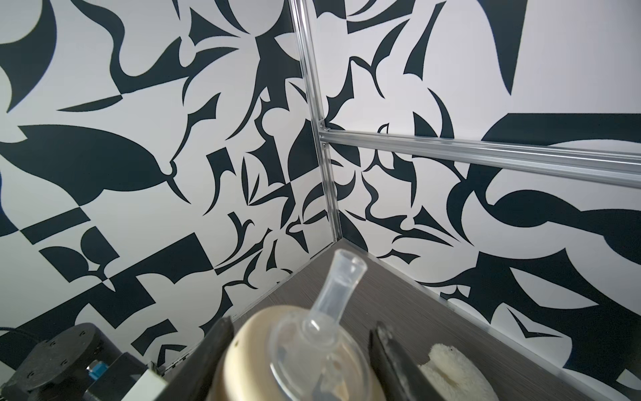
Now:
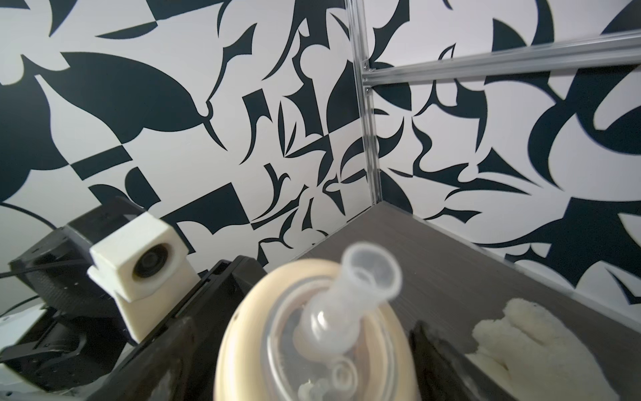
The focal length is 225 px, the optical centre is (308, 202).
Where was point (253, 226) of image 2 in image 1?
[217, 271]
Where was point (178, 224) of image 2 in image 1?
[138, 277]
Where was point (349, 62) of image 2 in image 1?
[307, 121]
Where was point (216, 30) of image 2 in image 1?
[181, 100]
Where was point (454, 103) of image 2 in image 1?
[392, 167]
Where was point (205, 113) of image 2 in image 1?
[169, 172]
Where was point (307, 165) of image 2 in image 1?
[270, 211]
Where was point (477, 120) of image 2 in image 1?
[409, 183]
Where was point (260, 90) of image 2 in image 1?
[224, 148]
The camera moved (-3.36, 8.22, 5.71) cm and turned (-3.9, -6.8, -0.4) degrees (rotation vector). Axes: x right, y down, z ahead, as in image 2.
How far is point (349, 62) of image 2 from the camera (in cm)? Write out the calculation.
Match in image 1: (307, 121)
Lens distortion: small, but non-square pixels can throw off triangulation
Depth ≈ 65.8 cm
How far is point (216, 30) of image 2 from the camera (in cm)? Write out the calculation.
Match in image 1: (181, 100)
Lens distortion: small, but non-square pixels can throw off triangulation
Depth ≈ 47.8 cm
